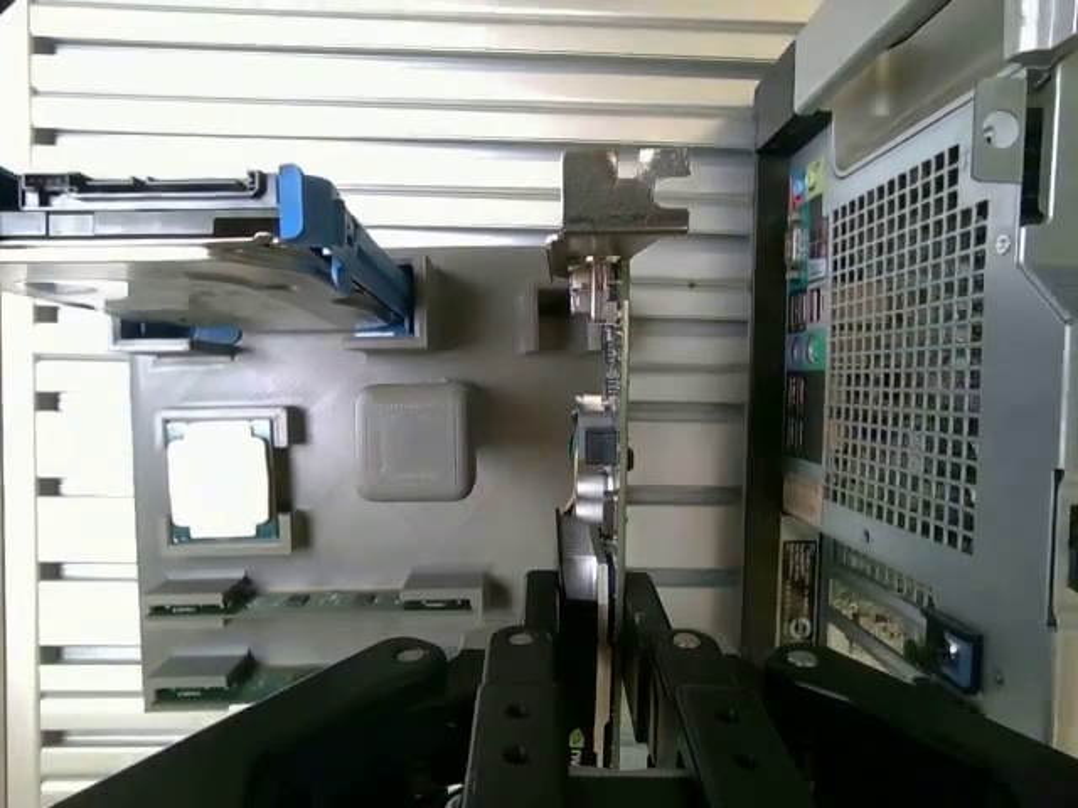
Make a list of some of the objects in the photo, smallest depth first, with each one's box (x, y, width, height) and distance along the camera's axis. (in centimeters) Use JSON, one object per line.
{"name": "hard drive", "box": [0, 167, 411, 165], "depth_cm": 14.5}
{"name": "metal computer case", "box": [746, 56, 324, 691], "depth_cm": 18.6}
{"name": "computer processor", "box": [162, 409, 131, 147], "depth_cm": 28.3}

